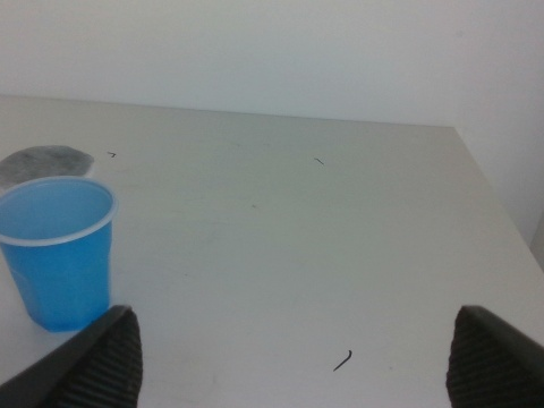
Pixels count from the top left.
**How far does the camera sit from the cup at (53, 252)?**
27.2cm

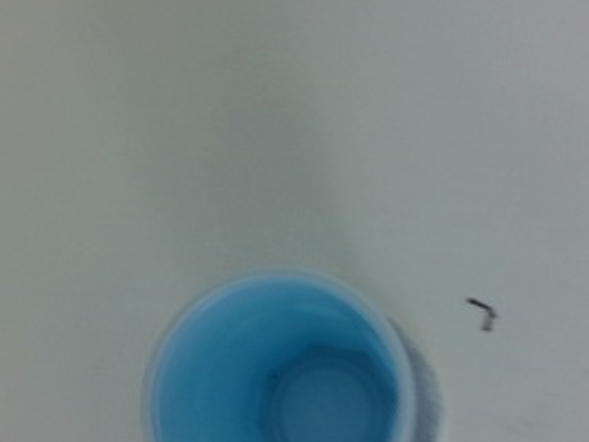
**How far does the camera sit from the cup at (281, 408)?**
33.8cm

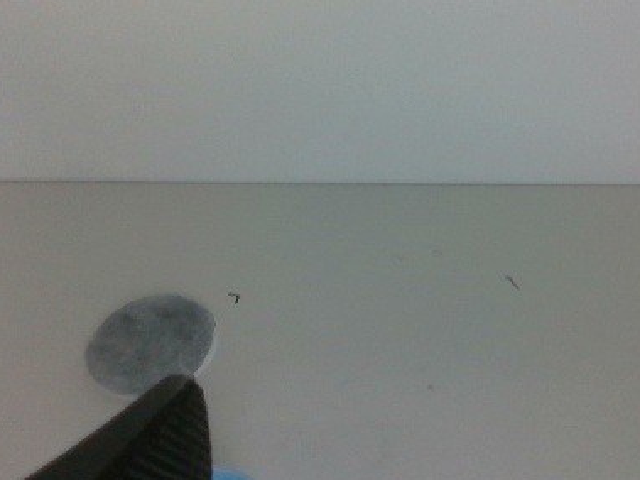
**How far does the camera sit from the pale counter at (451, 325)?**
54.4cm

